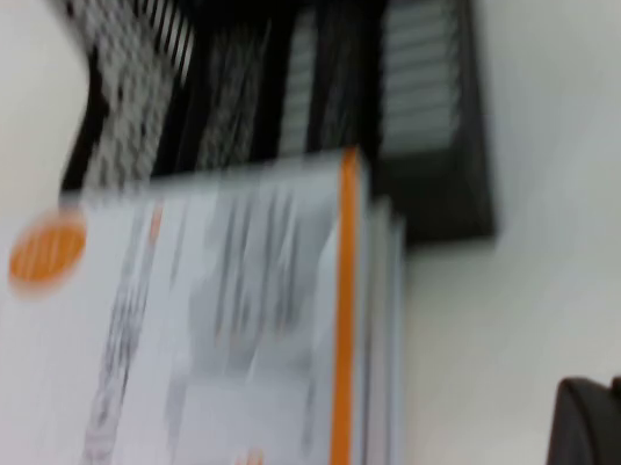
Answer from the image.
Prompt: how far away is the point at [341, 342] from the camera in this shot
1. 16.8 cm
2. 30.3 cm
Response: 2

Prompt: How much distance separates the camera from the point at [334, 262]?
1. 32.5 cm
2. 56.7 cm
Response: 1

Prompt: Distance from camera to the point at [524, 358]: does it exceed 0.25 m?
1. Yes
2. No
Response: 1

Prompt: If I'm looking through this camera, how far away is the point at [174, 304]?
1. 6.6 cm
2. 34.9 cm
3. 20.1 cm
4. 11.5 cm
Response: 2

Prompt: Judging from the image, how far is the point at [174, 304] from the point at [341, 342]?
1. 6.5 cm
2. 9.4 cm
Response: 2

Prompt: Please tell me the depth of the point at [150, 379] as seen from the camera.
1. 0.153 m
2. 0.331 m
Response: 2

